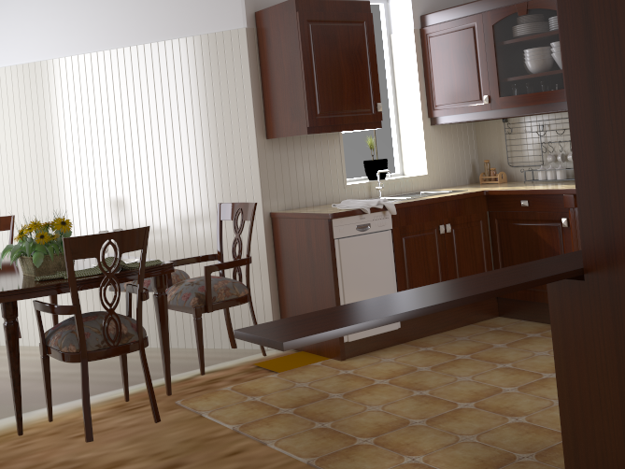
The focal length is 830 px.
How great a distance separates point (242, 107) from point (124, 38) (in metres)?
0.98

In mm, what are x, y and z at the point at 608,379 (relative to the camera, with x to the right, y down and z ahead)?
(759, 368, 2203)

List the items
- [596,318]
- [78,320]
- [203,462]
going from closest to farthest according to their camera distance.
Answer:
1. [596,318]
2. [78,320]
3. [203,462]

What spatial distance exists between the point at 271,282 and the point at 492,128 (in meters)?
2.04

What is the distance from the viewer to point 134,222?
17.6 ft

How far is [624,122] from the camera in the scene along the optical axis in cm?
204

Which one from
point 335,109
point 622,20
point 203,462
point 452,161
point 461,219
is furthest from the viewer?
point 452,161

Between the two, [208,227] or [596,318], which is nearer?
[596,318]

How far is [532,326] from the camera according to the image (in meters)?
5.04

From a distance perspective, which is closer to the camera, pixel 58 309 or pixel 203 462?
pixel 58 309

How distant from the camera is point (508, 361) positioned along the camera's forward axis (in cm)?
435

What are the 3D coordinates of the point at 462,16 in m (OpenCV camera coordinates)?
(1.00, -1.44, 5.37)

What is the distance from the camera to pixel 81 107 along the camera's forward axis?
5403mm

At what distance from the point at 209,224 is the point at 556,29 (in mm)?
2392

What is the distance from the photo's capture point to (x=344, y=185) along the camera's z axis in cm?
534

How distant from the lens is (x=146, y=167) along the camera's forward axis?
5.27 m

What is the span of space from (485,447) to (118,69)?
335 centimetres

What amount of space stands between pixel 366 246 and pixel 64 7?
8.57ft

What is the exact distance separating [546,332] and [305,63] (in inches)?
81.3

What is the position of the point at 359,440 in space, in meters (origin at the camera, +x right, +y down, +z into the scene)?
(0.18, 0.81, 3.41)

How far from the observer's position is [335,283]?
460 centimetres

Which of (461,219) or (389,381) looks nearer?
(389,381)

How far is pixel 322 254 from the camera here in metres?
4.64
